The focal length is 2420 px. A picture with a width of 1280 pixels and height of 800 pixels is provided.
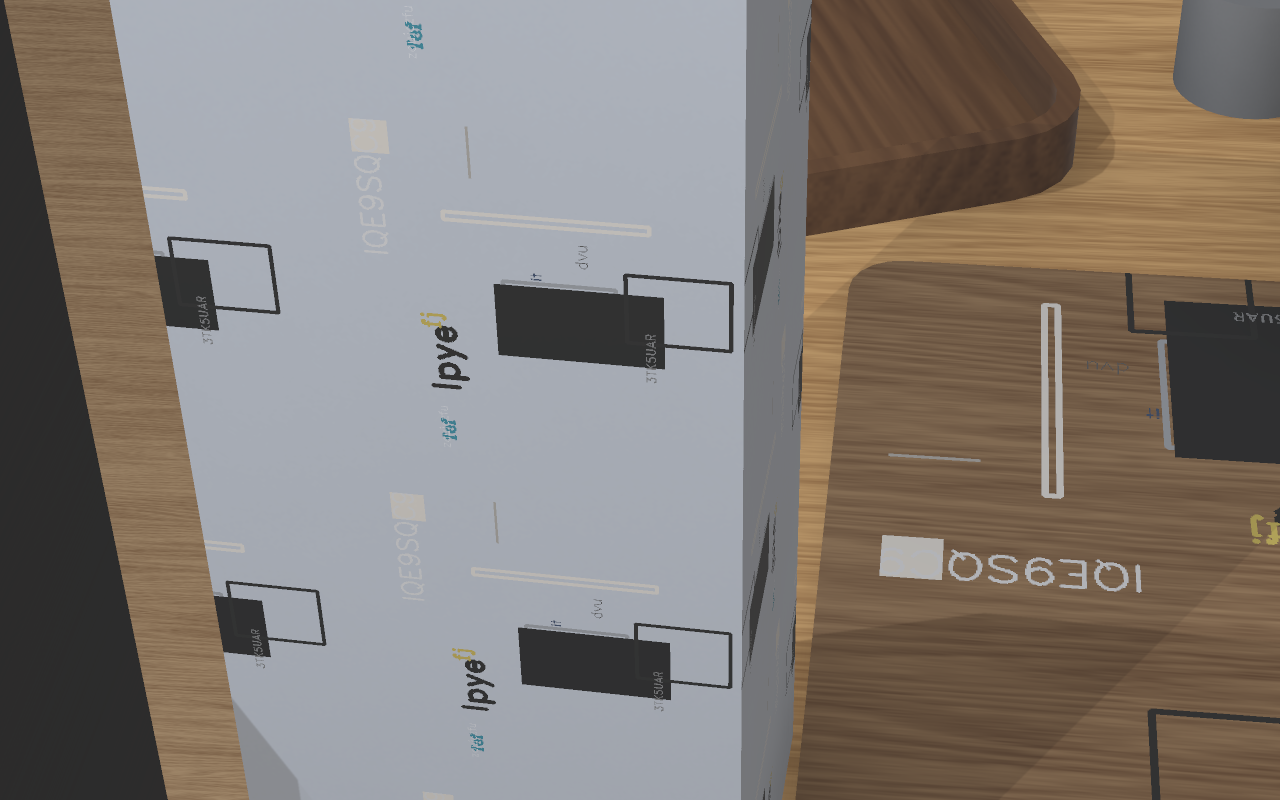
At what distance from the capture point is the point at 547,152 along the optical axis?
0.944 feet

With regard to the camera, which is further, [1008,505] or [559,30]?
[1008,505]

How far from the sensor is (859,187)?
22.38 inches

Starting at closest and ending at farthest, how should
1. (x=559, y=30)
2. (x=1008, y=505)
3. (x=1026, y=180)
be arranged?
(x=559, y=30) → (x=1008, y=505) → (x=1026, y=180)

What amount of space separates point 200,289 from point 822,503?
21.2cm

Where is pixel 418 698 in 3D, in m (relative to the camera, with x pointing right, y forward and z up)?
(-0.032, 0.349, -0.043)

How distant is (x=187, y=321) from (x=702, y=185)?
73mm

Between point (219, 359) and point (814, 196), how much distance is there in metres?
0.271

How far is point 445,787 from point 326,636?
33 millimetres

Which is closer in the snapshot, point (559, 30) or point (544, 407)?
point (559, 30)

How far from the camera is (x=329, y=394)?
1.040ft

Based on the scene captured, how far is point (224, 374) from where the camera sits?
31.8 cm

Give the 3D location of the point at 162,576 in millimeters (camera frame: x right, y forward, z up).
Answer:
(-353, 1786, -130)

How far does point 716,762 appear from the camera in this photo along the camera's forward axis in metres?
0.347

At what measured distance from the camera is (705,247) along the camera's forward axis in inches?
11.51

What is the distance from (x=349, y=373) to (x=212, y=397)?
20 millimetres

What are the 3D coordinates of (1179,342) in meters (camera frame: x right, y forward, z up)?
(0.119, 0.535, 0.013)

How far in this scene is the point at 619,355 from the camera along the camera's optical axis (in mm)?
305

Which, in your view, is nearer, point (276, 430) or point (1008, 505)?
point (276, 430)

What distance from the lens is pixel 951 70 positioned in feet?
2.055

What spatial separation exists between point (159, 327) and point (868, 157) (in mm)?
1535

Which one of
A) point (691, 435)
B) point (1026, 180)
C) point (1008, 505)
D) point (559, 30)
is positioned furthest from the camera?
point (1026, 180)

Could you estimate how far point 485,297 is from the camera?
30.3 centimetres
